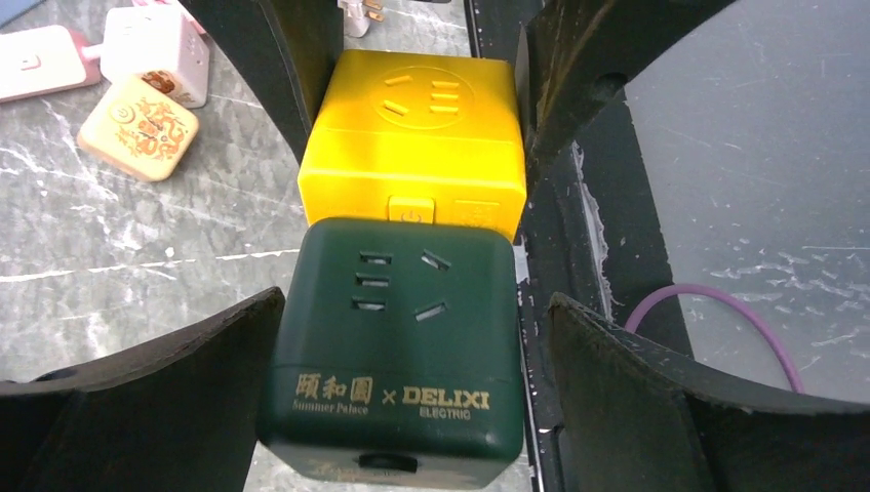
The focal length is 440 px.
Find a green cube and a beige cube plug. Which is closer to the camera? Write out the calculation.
Green cube: pixel (391, 405), depth: about 9.0 cm
Beige cube plug: pixel (140, 128), depth: about 30.3 cm
Depths: 9.0 < 30.3
Closer: green cube
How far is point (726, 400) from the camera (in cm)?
6.4
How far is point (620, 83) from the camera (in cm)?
10.5
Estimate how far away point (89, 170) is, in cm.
36.2
